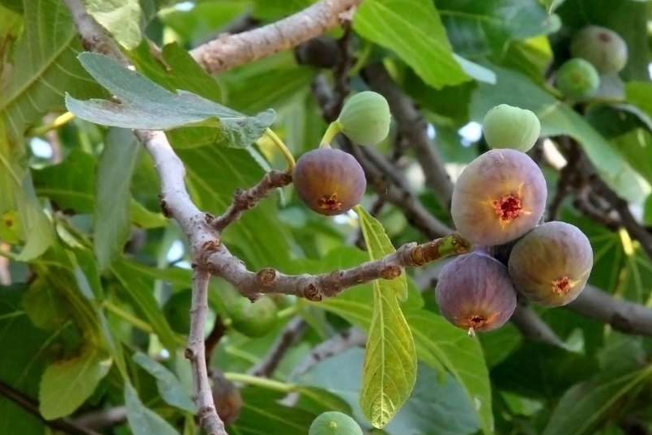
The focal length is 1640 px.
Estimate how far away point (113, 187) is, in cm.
109.7
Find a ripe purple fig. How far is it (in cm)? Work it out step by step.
Position in the image: (498, 198)
Opposite edges: (462, 236), (533, 162)
Span in the image = √((533 - 462)² + (236 - 162)²) = 103 px
Actual span ≈ 4.6 cm
Depth = focal length × actual span / span in the image = 1640 × 4.6 / 103 = 73.2 cm
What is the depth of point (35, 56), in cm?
106.0
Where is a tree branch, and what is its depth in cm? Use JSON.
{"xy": [210, 409], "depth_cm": 79.3}
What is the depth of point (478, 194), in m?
0.736
